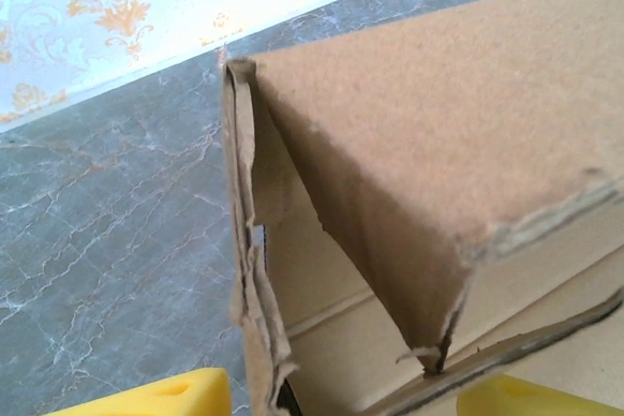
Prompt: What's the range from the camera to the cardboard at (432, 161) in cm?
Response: ~5.5 cm.

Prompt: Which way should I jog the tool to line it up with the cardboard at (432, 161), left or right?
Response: Right.

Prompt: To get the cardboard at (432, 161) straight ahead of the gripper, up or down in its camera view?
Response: Up.

